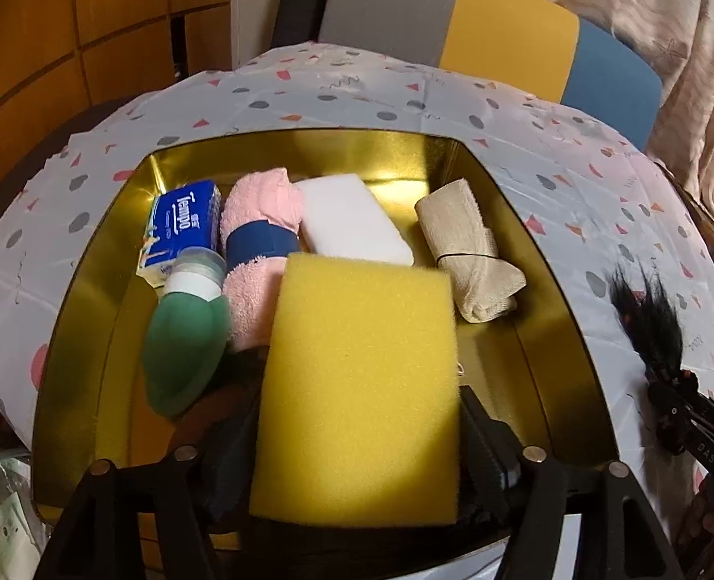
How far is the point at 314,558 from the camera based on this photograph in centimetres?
10.3

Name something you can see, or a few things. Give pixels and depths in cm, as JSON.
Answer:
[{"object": "beige rolled cloth", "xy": [469, 248], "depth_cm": 20.3}, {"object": "gold-lined tin box", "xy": [562, 307], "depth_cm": 15.0}, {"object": "blue Tempo tissue pack", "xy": [180, 227], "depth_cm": 18.2}, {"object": "white foam block", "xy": [351, 222], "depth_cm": 20.4}, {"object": "green squeeze bottle", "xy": [185, 351], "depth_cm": 12.8}, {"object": "rolled pink towel", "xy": [258, 253], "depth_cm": 16.1}]

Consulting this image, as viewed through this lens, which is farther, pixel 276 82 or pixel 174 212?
pixel 276 82

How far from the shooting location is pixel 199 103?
377 millimetres

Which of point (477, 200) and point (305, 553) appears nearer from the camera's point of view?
point (305, 553)

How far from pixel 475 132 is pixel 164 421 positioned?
49.2 centimetres

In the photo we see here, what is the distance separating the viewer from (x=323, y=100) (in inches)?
15.63

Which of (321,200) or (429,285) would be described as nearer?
(429,285)

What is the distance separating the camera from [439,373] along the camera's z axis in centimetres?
10.4

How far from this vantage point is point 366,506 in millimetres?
83

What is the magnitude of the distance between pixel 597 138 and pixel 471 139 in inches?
18.14

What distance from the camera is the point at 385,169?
26.9cm

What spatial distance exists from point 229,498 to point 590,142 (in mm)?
818

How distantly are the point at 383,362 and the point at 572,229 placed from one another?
309 millimetres

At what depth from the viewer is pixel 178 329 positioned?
0.131 m

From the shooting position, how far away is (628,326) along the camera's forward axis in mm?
219

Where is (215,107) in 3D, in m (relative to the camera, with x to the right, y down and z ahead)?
(-0.204, -0.265, 0.371)

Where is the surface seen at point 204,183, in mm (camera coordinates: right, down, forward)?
(-112, -79, 206)
